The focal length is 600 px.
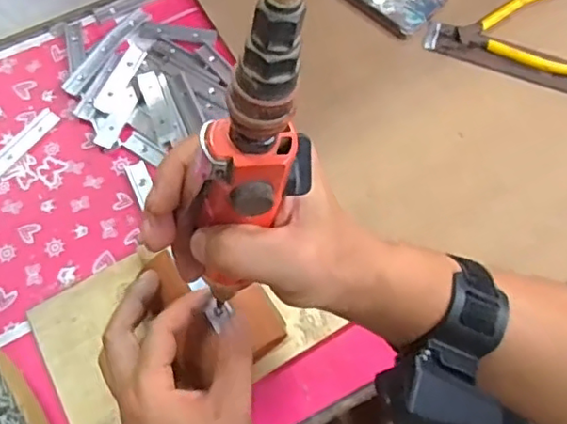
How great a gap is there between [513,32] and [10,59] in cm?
52.2

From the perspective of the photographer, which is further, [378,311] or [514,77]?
[514,77]

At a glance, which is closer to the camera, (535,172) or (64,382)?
(64,382)

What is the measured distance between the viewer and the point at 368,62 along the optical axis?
0.596 metres

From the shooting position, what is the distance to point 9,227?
1.774 ft

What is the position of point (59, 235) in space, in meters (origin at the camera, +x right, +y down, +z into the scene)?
(-0.201, 0.020, 0.539)

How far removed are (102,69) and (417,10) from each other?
0.330 meters

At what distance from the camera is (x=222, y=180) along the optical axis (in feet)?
0.843

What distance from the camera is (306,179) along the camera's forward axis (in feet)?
0.928

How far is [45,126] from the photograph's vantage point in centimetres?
57.0

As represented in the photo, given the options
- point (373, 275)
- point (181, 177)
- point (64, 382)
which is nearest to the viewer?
point (181, 177)

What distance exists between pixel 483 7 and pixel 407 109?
14.8 cm

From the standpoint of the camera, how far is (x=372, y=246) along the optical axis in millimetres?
332

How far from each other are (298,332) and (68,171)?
0.851 ft

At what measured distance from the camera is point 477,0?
61.7cm

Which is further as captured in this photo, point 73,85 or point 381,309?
point 73,85

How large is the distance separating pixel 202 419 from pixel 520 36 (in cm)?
49.2

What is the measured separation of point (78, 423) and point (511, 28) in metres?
0.556

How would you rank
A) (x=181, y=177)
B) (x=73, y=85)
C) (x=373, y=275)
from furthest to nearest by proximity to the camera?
(x=73, y=85) > (x=373, y=275) > (x=181, y=177)

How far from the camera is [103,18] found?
24.10 inches

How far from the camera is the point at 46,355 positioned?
50.0cm

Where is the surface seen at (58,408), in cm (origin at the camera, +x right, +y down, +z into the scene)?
(-17.8, 15.3, 49.0)

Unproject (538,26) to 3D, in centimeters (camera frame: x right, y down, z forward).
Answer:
(26.8, -19.7, 62.3)
